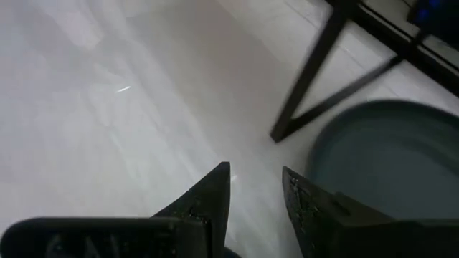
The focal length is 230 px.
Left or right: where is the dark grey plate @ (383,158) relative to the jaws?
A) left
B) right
B
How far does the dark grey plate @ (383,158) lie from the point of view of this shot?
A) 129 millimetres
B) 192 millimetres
B
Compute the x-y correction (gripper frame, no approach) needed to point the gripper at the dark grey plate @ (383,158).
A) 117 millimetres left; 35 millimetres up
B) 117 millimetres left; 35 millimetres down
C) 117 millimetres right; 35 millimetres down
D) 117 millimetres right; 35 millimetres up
C
